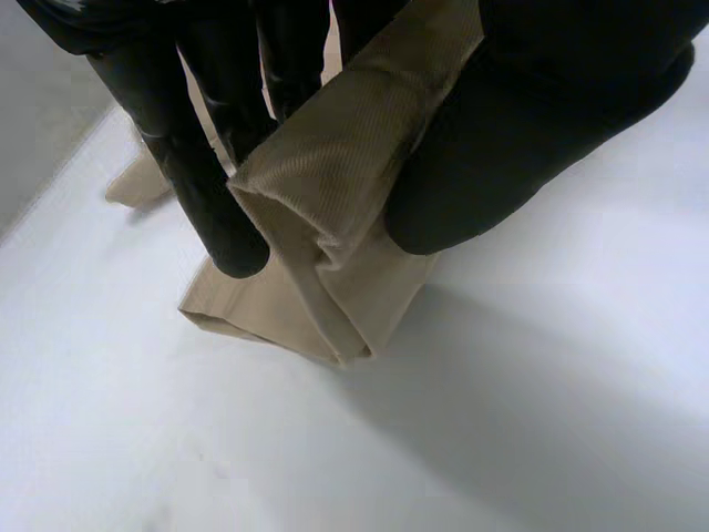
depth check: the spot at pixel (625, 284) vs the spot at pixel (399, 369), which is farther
the spot at pixel (399, 369)

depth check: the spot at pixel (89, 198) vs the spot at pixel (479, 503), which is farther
the spot at pixel (89, 198)

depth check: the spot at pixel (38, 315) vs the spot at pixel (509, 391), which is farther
the spot at pixel (38, 315)

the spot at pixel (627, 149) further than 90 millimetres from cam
yes

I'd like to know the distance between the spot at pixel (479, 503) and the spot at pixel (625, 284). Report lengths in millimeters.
about 95 millimetres

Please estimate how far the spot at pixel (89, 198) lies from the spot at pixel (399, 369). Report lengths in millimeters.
about 467 millimetres

